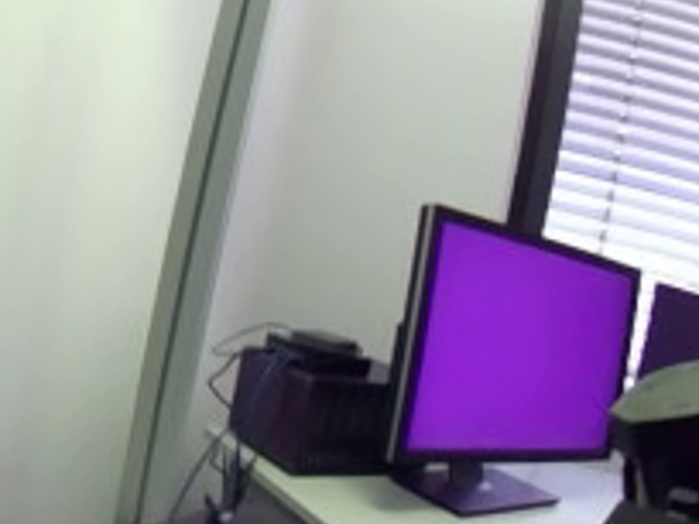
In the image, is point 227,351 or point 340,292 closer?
point 227,351

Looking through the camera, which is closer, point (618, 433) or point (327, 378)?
point (618, 433)

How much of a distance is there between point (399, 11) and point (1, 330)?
1693mm

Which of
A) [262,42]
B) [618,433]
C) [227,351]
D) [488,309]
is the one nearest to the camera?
[618,433]

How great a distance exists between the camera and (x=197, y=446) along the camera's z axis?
1.576 meters

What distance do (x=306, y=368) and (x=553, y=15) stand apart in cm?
148.5

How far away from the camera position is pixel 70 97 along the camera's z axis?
103.0 cm

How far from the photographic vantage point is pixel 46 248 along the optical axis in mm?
1048

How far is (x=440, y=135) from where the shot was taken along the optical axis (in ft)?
7.519

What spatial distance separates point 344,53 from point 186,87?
39.21 inches

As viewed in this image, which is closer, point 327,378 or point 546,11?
point 327,378

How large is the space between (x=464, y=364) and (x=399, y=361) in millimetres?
139

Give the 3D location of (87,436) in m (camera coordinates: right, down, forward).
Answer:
(-0.451, 0.301, 1.266)

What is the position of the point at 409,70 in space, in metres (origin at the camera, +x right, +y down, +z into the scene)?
(0.187, -0.578, 2.295)

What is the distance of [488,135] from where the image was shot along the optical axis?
7.497 feet

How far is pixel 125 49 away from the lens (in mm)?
1154

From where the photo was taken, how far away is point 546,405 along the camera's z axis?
1536 millimetres

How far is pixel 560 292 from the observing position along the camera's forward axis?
152.5cm

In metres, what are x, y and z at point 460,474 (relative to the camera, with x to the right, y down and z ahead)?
(0.242, 0.444, 1.591)

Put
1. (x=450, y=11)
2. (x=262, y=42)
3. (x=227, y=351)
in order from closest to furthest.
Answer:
(x=262, y=42)
(x=227, y=351)
(x=450, y=11)

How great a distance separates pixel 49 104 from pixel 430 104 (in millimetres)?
1478

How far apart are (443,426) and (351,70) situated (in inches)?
50.70

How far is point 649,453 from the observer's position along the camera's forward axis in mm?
273
